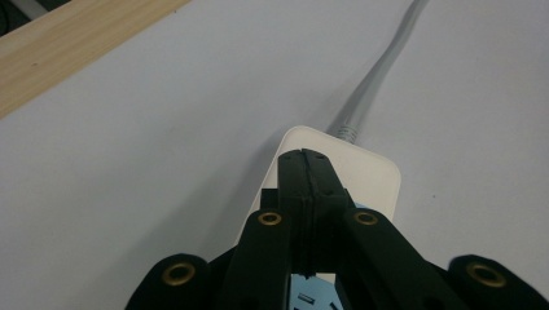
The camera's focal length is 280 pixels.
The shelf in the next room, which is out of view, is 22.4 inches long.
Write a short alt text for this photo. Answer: A black gripper is held over a white power strip with a grey cord on a pale tabletop.
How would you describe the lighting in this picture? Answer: Rather dim, with soft shadows
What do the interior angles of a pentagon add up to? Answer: 540 degrees
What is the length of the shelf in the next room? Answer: The shelf in the next room is 22.4 inches long.
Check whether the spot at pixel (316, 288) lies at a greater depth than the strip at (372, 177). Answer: No
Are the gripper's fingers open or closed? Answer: Closed
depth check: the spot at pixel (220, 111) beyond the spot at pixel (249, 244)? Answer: Yes
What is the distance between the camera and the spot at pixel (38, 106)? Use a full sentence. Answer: From the lens, the spot at pixel (38, 106) is about 189 millimeters away.
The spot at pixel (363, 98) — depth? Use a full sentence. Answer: From the lens, the spot at pixel (363, 98) is about 212 millimeters away.
